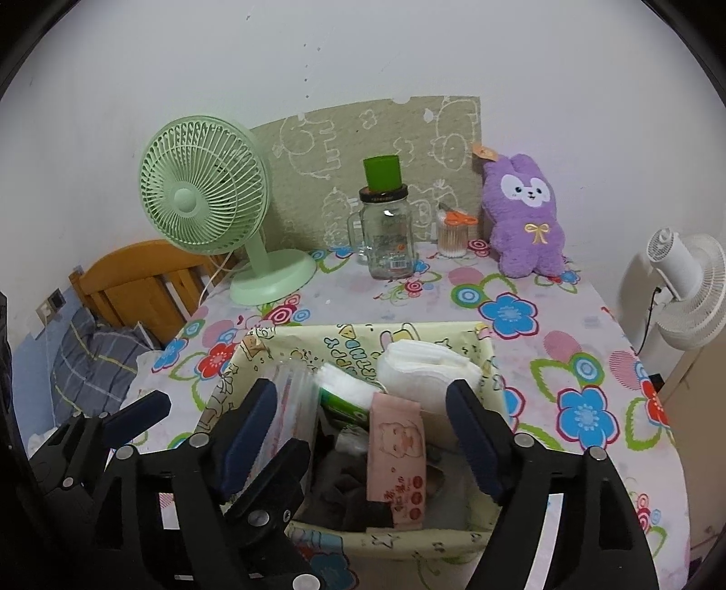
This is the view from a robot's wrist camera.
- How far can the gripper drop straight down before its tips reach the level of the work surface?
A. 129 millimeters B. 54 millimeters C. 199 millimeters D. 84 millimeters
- A. 129 millimeters
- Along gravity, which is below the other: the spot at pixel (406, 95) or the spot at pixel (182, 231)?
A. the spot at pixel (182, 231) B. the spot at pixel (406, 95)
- A. the spot at pixel (182, 231)
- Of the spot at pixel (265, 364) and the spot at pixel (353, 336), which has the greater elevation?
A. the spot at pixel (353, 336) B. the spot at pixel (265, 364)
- A. the spot at pixel (353, 336)
